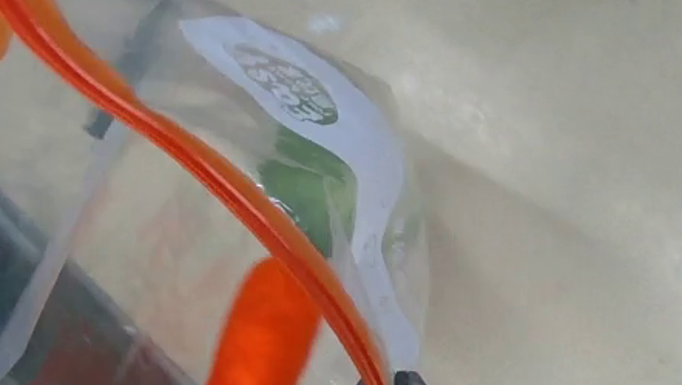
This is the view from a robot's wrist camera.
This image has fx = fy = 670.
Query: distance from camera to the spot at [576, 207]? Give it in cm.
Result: 37.3 cm.
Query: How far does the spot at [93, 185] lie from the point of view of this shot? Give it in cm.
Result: 51.1 cm.
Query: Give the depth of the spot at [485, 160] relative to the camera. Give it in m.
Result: 0.397 m.
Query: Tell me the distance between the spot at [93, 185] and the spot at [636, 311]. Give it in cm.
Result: 38.5 cm.
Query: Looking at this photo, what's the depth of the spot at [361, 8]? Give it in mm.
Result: 437 mm.
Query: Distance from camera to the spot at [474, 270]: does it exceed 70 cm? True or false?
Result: False.
